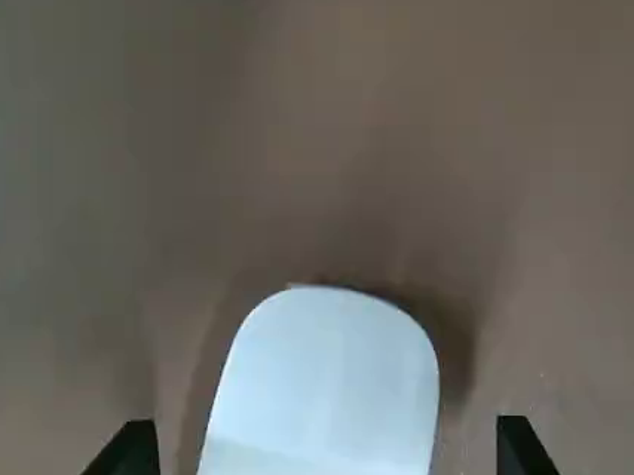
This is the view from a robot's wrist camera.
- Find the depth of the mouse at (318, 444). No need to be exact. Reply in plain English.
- Maybe 15 cm.
